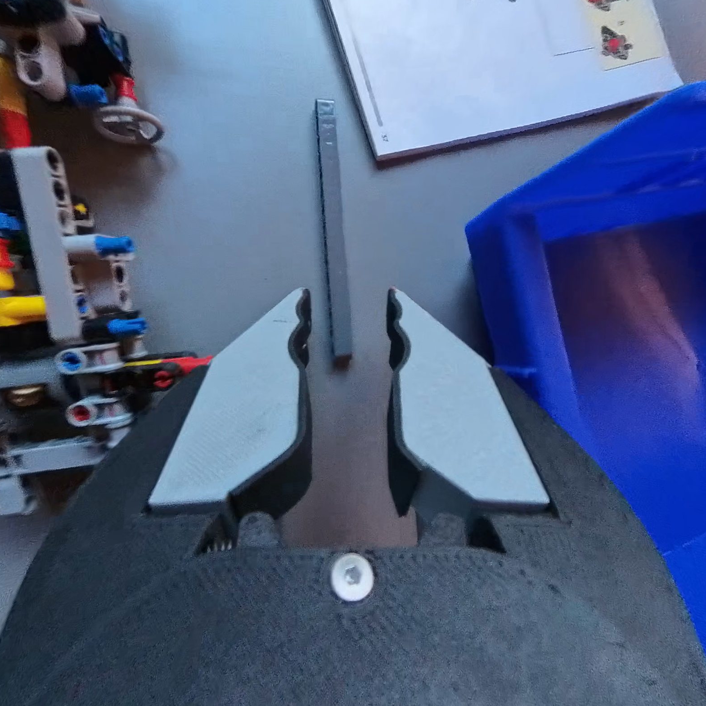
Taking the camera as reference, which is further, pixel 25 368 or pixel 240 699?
pixel 25 368

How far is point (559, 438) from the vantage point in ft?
0.25

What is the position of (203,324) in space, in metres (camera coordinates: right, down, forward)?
(-0.063, -0.013, 0.152)

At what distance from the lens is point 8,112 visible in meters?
0.10

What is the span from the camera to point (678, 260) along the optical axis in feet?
0.70

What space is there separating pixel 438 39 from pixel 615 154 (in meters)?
0.13

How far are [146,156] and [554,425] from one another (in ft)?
0.57

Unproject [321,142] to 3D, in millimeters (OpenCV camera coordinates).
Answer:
(-14, -95, 156)

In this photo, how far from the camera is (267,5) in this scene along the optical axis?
0.15 m

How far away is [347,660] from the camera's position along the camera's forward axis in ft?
0.15

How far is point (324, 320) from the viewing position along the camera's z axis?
16.4 centimetres

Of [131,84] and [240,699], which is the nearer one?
[240,699]

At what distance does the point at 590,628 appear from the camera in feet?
0.16

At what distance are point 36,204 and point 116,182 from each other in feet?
0.18

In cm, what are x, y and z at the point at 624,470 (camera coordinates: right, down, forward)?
(14.8, 6.3, 20.5)

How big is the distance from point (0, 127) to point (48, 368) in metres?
0.07

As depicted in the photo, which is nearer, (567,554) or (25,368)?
(567,554)

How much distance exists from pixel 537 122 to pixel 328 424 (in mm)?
191

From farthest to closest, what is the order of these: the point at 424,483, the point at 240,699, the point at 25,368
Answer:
the point at 25,368 → the point at 424,483 → the point at 240,699

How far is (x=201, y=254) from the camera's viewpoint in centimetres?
15.1

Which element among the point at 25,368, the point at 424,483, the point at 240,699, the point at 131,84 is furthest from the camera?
the point at 131,84

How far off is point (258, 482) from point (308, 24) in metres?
0.20

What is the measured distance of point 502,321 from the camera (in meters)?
0.14
